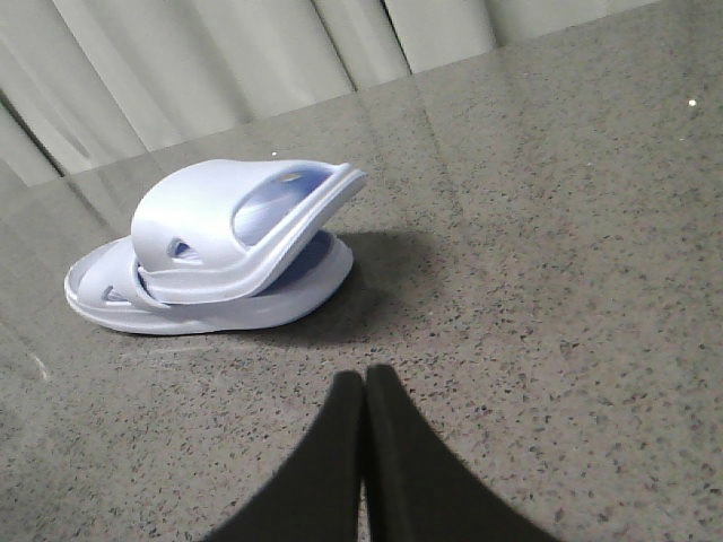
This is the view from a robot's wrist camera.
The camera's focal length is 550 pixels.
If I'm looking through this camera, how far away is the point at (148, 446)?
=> 11.7 in.
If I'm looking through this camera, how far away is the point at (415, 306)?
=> 11.6 in.
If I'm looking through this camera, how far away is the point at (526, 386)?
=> 8.9 in.
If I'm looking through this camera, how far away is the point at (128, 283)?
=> 13.9 in.
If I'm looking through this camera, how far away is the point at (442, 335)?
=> 10.6 in.
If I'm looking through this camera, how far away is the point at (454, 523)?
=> 2.5 in.
